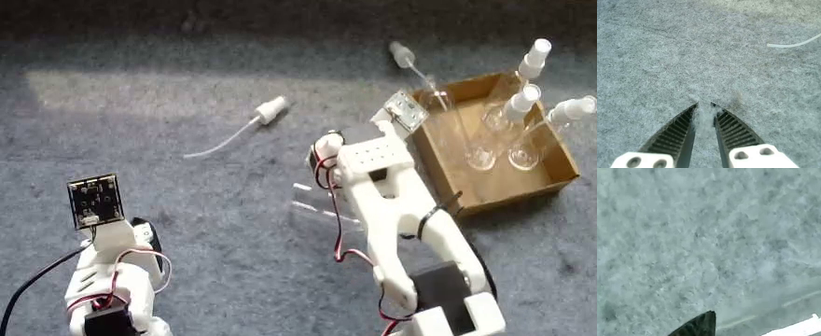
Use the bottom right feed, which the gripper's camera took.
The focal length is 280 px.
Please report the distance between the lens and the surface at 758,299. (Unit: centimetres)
Roughly 14.3 centimetres
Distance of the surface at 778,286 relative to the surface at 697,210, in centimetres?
Roughly 5.6 centimetres
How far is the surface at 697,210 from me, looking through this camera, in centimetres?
Roughly 14.1 centimetres
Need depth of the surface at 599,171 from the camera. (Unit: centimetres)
Roughly 15.2 centimetres
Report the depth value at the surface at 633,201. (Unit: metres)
Roughly 0.150 metres
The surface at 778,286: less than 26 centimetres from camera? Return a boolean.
True
